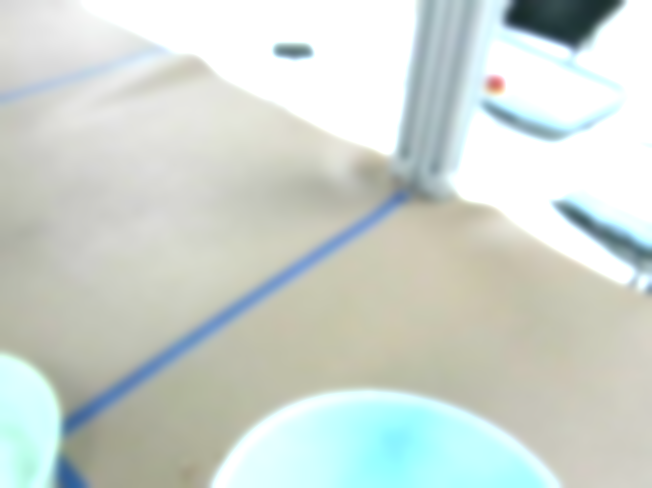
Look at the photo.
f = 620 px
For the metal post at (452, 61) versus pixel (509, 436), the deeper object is the metal post at (452, 61).
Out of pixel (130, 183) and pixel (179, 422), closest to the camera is pixel (179, 422).
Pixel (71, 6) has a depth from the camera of 30 inches.
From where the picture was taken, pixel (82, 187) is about 20 inches away.
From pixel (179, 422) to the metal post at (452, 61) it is 13 inches.
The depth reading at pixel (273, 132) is 23 inches.
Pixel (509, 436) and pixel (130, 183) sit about 14 inches from each other.
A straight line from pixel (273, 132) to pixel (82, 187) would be 7 inches long.
